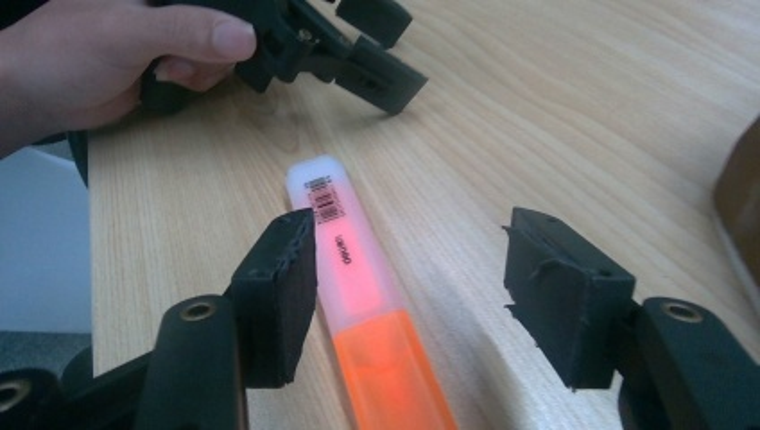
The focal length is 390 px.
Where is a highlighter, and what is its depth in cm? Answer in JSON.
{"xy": [397, 398], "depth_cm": 10.5}
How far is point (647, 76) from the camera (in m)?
0.20
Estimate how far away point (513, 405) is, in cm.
11.2
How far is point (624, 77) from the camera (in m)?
0.20
